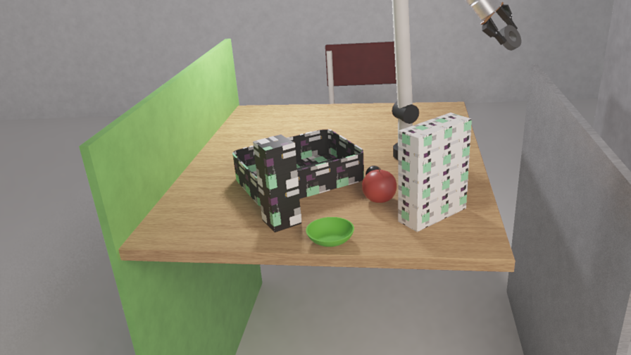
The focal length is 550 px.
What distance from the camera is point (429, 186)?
1.15 metres

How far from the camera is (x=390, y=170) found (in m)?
1.46

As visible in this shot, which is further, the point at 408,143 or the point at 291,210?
the point at 291,210

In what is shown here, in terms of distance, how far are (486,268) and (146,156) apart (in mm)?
817

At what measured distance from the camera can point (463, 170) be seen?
3.940 feet

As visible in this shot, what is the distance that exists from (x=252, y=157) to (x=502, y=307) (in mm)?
1286

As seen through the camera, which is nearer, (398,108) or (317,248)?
(317,248)

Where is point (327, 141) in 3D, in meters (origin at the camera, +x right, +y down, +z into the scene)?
(0.035, -0.102, 1.569)

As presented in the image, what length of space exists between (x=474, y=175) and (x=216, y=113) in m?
0.87

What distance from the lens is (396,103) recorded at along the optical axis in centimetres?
148.3

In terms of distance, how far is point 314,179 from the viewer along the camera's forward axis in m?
1.35

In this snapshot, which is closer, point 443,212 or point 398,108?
point 443,212

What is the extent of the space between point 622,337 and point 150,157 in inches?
43.82

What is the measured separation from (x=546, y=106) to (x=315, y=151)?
0.72m

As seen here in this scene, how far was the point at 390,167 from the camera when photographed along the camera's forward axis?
1480 millimetres

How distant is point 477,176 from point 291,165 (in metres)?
0.52

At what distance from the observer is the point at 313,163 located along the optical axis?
152.6cm

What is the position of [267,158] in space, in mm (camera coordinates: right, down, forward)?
(-100, -39, 1133)

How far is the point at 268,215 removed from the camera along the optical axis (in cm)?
121.4

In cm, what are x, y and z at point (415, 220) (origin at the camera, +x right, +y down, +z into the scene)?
(21.3, 9.3, 116.8)

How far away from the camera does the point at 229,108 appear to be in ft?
6.40

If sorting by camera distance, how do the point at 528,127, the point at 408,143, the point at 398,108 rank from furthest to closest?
the point at 528,127
the point at 398,108
the point at 408,143

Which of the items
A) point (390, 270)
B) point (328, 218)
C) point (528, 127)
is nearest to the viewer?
point (328, 218)
